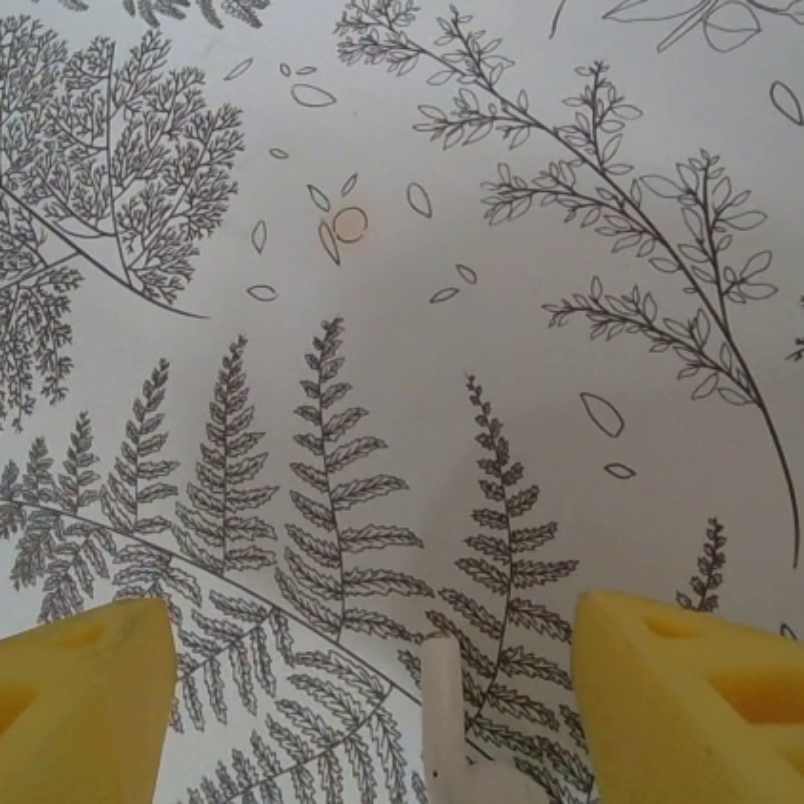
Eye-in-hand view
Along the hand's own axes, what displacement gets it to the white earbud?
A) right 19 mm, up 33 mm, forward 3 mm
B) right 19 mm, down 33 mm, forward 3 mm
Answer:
B)
